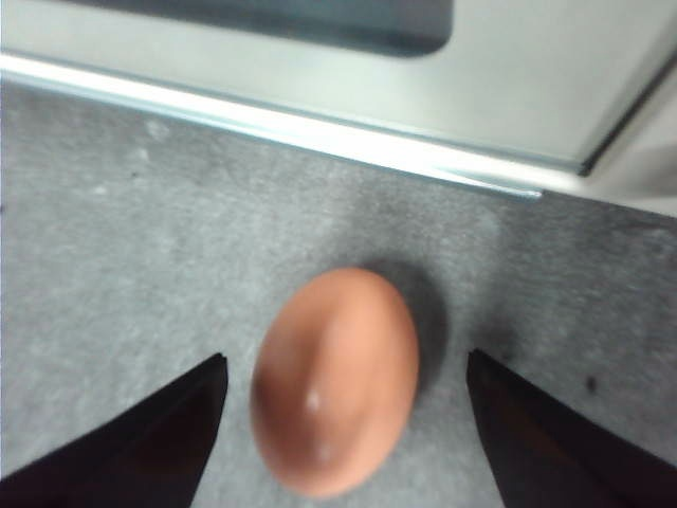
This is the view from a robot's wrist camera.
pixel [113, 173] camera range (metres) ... 0.182
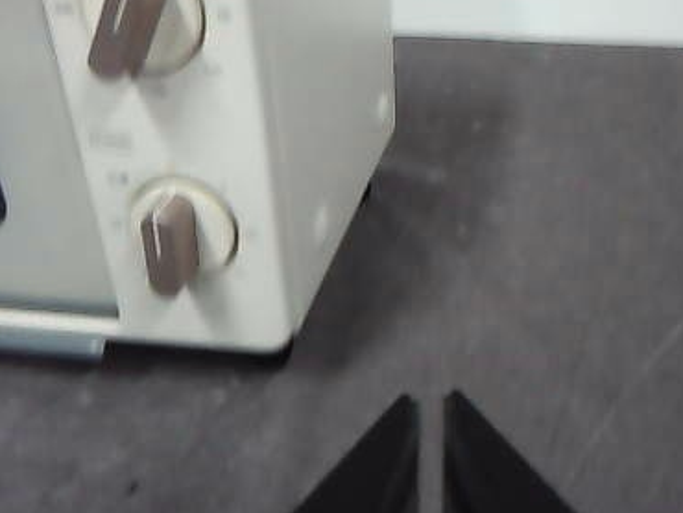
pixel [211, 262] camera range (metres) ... 0.288
